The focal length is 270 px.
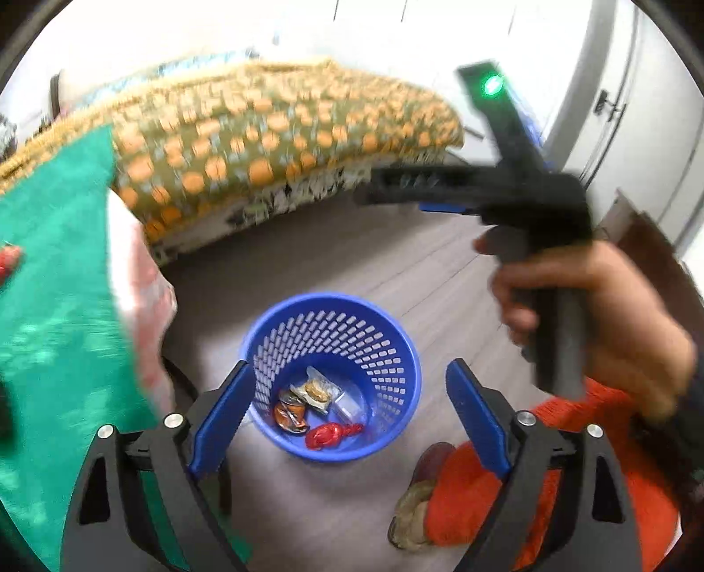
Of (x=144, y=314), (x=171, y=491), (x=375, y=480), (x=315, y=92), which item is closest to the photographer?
(x=171, y=491)

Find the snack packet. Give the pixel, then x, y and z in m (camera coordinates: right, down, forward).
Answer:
[314,392], at (-0.075, 0.212, 0.509)

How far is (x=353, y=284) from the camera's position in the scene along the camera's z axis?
2.567ft

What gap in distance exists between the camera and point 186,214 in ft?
1.376

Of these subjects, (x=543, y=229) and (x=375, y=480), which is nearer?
(x=543, y=229)

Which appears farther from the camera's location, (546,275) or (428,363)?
(428,363)

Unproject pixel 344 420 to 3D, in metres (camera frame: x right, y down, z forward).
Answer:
(-0.015, 0.270, 0.498)

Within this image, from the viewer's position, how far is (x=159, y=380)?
0.702ft

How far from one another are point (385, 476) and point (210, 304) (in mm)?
603

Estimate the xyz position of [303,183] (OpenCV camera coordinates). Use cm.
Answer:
(-12.8, -27.1, 67.3)

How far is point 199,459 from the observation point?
0.186ft

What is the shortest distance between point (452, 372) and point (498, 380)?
27.43 inches

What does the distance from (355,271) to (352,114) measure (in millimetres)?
451

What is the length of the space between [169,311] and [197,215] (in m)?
0.186

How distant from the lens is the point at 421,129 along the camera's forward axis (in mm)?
752

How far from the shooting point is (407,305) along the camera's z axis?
0.769 meters

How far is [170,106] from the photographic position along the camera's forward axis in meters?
0.438

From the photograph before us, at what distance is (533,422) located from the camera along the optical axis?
6.3 cm
